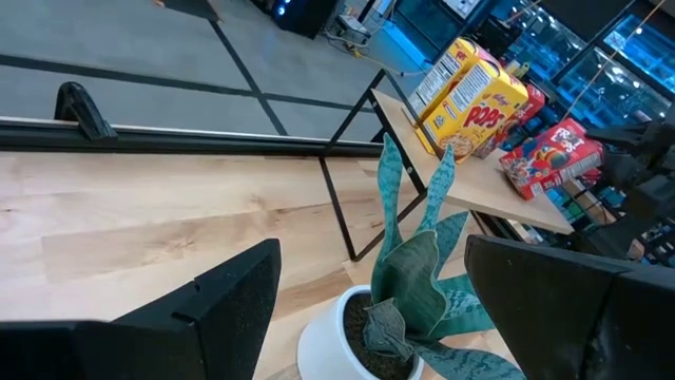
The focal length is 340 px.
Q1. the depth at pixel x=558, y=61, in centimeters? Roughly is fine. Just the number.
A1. 301

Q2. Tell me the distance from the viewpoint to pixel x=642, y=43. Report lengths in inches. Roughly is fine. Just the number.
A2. 109

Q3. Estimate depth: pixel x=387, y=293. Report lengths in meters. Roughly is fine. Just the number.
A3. 0.26

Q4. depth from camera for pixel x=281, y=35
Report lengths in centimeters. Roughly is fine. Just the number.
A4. 259

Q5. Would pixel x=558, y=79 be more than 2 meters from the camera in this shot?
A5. yes

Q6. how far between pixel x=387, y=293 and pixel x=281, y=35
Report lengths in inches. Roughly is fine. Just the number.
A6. 106

